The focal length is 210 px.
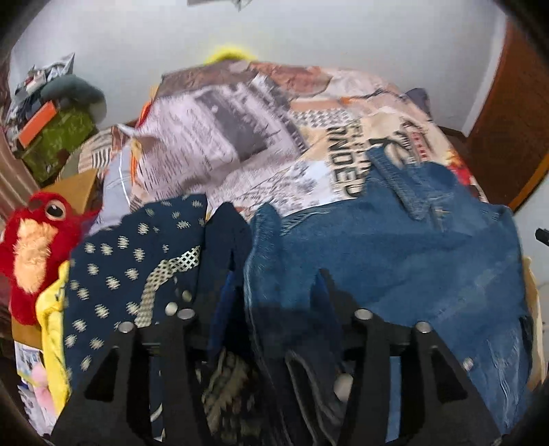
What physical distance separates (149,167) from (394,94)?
0.561 m

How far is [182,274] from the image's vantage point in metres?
0.137

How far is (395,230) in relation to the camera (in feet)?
0.601

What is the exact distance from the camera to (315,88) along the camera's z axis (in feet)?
1.331

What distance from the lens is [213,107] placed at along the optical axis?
30.7cm

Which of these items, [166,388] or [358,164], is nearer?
[166,388]

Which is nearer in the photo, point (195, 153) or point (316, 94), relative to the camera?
point (195, 153)

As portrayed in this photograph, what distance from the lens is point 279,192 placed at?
0.933ft

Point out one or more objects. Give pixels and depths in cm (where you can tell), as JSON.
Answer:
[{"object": "printed cover", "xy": [240, 137], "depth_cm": 31.1}, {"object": "navy patterned garment", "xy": [130, 260], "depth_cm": 13.7}, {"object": "red plush toy", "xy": [34, 247]}]

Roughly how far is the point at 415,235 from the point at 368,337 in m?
0.165

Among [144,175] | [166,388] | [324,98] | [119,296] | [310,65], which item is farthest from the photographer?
[310,65]

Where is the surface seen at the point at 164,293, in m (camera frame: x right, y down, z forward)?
(-0.074, 0.048, 0.123)

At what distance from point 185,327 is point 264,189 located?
0.242 metres

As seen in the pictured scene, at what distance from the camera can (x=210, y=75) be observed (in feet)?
1.087

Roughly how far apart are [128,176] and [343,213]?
1.059 feet

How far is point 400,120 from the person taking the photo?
1.090 feet

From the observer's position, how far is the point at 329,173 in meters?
0.311

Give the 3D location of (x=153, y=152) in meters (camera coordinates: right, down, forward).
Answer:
(-0.177, -0.100, 0.261)
